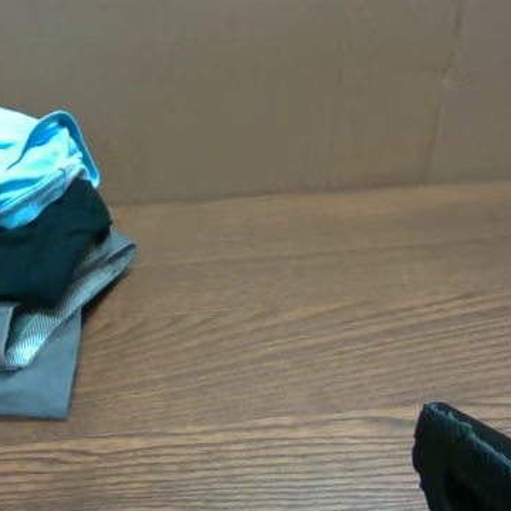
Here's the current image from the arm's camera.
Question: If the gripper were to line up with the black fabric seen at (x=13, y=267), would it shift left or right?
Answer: Left

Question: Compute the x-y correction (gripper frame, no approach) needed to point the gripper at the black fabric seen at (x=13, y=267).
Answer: Left 12.9 centimetres, down 7.5 centimetres

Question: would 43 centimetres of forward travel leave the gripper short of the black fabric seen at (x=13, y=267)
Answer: No

